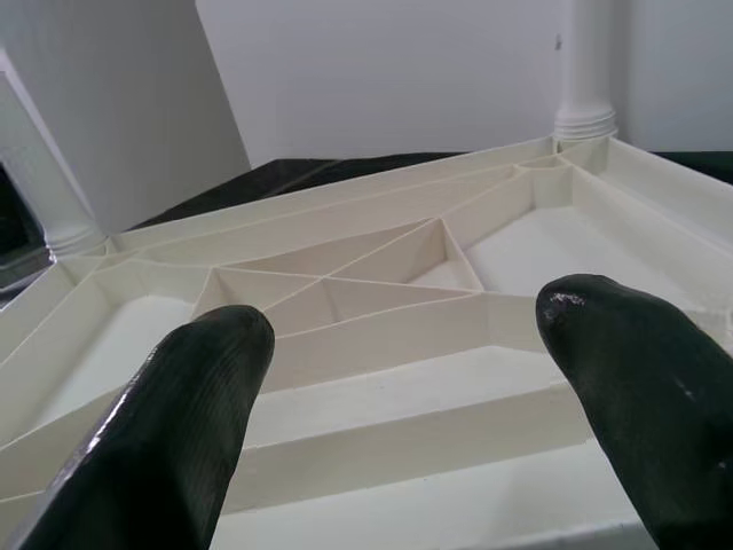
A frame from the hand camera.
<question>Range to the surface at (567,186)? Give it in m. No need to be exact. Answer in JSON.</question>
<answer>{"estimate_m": 0.37}</answer>
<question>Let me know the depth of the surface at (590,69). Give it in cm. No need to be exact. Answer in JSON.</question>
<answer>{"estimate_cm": 41}</answer>
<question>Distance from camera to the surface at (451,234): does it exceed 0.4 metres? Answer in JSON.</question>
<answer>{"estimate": false}</answer>
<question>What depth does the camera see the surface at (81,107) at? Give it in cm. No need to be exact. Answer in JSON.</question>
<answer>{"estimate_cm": 84}</answer>
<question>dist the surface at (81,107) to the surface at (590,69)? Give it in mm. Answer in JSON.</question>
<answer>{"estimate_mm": 840}</answer>
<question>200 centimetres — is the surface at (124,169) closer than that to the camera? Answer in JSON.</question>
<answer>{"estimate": true}</answer>
